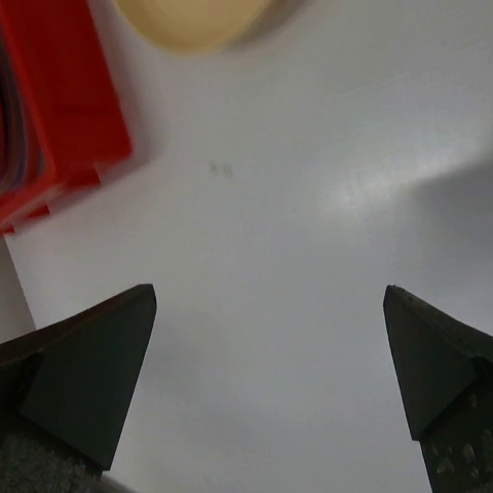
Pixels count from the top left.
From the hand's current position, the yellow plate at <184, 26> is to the left.
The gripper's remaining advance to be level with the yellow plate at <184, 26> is 8.2 inches.
